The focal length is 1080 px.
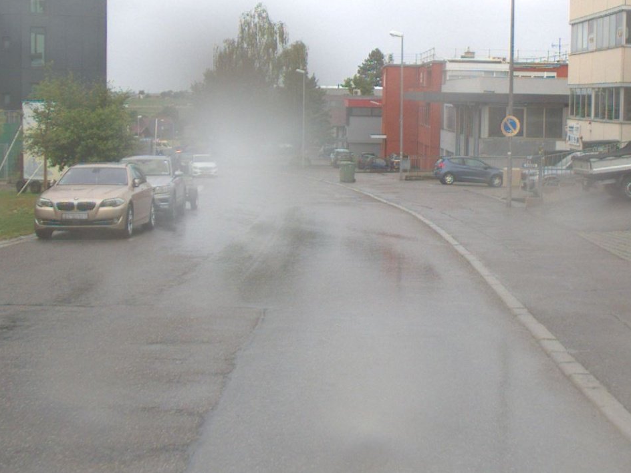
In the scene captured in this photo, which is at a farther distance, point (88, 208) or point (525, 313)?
point (88, 208)

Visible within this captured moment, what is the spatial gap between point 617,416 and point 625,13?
43106 millimetres

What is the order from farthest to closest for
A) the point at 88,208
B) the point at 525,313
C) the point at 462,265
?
the point at 88,208, the point at 462,265, the point at 525,313

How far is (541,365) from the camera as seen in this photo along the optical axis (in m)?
8.50

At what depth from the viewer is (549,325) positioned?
10137mm

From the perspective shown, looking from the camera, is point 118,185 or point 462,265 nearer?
point 462,265

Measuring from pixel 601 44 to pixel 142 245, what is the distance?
36576mm

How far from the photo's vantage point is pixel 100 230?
70.0 feet

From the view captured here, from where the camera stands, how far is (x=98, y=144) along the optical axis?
121 ft

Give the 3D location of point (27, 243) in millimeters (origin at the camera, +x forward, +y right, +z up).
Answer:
(19917, -5215, -111)

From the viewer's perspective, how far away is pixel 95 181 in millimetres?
21403

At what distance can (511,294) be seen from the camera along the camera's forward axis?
1234 centimetres

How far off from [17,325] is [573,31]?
167ft

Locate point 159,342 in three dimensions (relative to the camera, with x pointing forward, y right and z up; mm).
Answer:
(9126, -1292, -833)

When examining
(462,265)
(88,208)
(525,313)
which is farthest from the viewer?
(88,208)

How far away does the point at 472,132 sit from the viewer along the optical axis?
241 ft

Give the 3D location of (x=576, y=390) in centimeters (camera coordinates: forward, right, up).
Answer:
(754, 183, -103)

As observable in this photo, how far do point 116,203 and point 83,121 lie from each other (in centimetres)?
1600

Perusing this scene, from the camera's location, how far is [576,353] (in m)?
8.78

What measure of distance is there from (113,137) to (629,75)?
2353cm

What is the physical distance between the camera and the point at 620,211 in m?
26.3

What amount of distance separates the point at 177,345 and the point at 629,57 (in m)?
41.9
